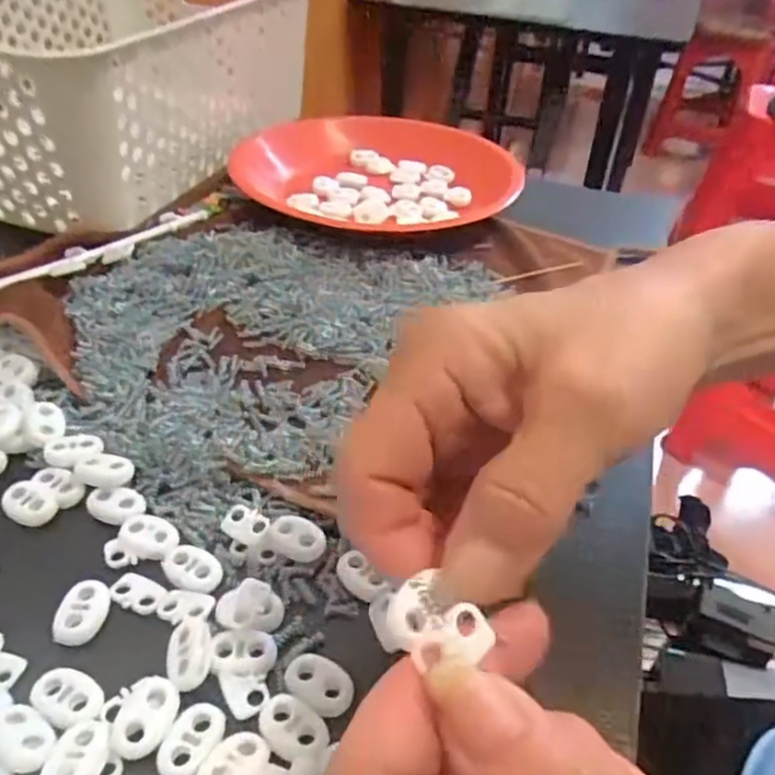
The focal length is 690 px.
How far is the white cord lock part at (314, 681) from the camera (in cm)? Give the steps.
Opposite edges: (291, 661), (350, 706)
True span ≈ 2.3 cm
Span in pixels = sqrt((350 - 291)^2 + (706 - 661)^2) = 74 px
Distance from the camera = focal length * true span / span in pixels = 690 * 2.3 / 74 = 21.4 cm
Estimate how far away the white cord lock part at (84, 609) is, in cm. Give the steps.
Opposite edges: (98, 580), (65, 645)
True span ≈ 2.4 cm
Span in pixels = sqrt((98 - 65)^2 + (645 - 580)^2) = 73 px
Distance from the camera = focal length * true span / span in pixels = 690 * 2.4 / 73 = 22.7 cm
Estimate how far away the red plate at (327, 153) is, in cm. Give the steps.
Opposite edges: (228, 175), (525, 175)
True span ≈ 21.2 cm
Span in pixels = 525 - 228 = 297 px
Distance from the camera = focal length * true span / span in pixels = 690 * 21.2 / 297 = 49.3 cm
